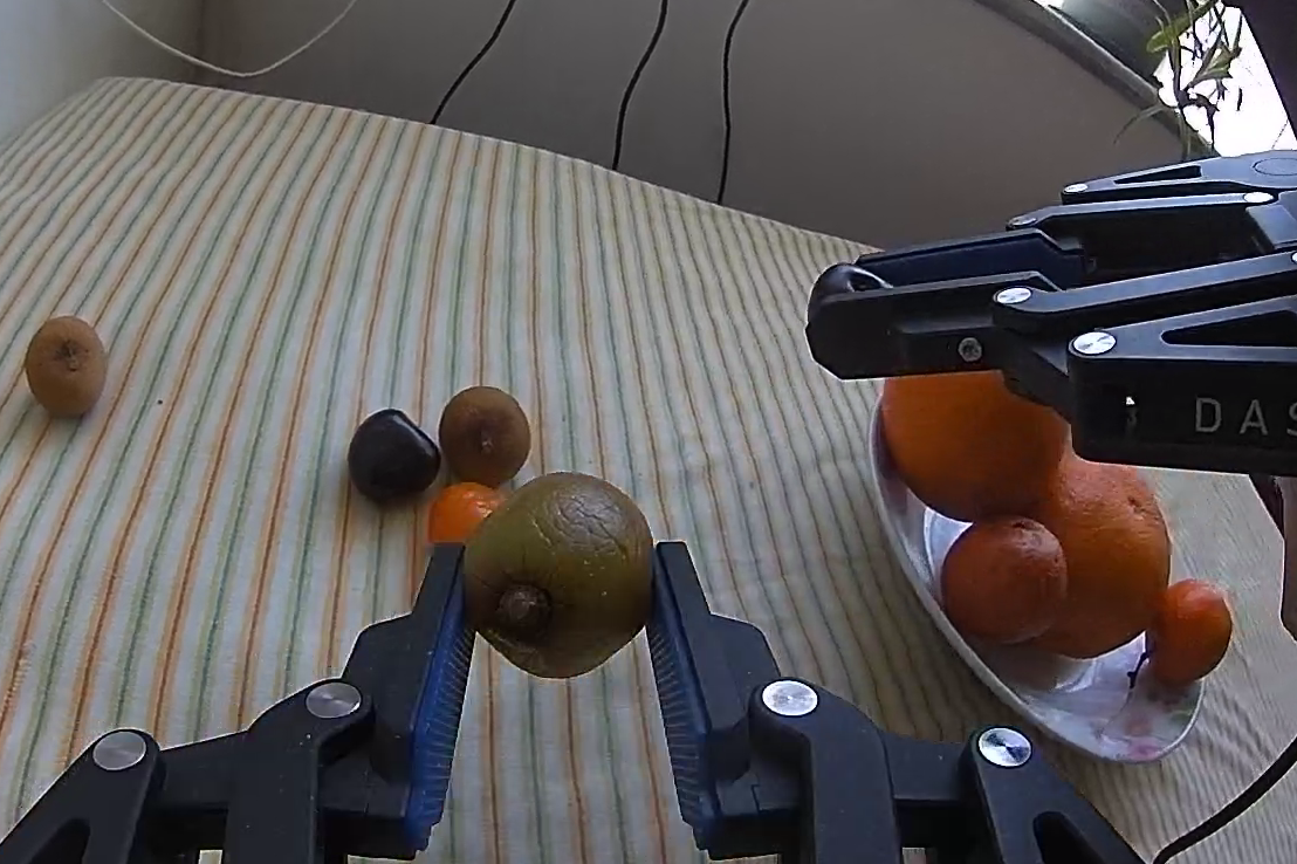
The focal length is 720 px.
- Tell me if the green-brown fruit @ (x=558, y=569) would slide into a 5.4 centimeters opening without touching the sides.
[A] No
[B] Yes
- [B] Yes
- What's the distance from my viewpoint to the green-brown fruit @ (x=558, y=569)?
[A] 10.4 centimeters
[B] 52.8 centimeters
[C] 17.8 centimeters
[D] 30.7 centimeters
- [A] 10.4 centimeters
